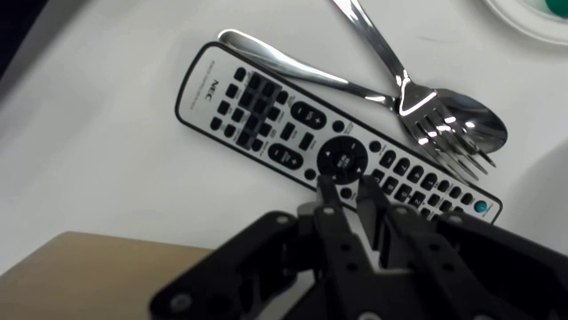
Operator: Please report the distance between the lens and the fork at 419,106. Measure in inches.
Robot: 8 in
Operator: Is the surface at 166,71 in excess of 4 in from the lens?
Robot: yes
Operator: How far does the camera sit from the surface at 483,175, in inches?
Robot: 9 in
